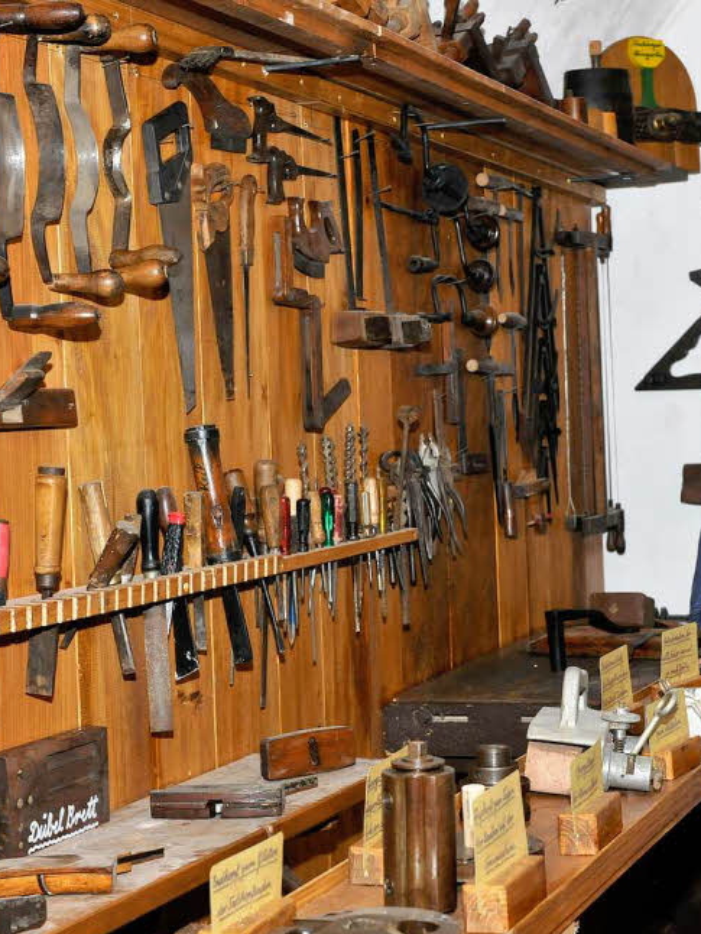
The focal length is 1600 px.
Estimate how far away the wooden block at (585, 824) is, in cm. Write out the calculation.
Edges: (557, 824), (623, 824)
Real size ~ 8.6 cm
Size in the image = 623 - 557 = 66 px
Depth = focal length * real size / size in the image = 1600 * 8.6 / 66 = 208.5 cm
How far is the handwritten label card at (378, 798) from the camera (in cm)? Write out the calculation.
Edges: (389, 753), (364, 842)
Real size ~ 11.6 cm
Size in the image = sqrt((389 - 364)**2 + (842 - 753)**2) = 92 px
Depth = focal length * real size / size in the image = 1600 * 11.6 / 92 = 201.7 cm
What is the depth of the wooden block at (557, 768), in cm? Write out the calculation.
Edges: (526, 750), (584, 750)
Real size ~ 8.8 cm
Size in the image = 584 - 526 = 58 px
Depth = focal length * real size / size in the image = 1600 * 8.8 / 58 = 242.8 cm
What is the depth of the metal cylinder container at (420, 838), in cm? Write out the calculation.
Edges: (420, 741), (420, 908)
Real size ~ 19.2 cm
Size in the image = 908 - 741 = 167 px
Depth = focal length * real size / size in the image = 1600 * 19.2 / 167 = 184.0 cm
